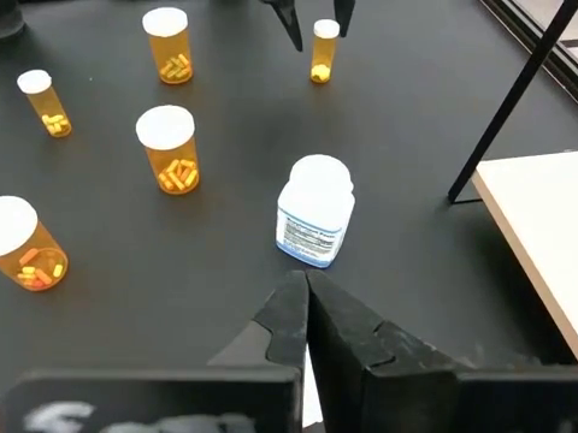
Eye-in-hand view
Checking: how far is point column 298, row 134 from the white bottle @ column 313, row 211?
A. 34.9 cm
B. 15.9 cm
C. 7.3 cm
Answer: B.
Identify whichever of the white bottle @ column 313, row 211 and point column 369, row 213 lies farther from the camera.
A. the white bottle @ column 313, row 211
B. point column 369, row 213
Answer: B.
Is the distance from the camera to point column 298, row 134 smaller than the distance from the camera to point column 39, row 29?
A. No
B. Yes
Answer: B.
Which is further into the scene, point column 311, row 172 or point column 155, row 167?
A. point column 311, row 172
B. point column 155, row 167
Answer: B.
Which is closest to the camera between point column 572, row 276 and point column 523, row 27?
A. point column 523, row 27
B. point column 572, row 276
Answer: B.
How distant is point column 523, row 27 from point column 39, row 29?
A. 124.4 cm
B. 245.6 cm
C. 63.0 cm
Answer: C.
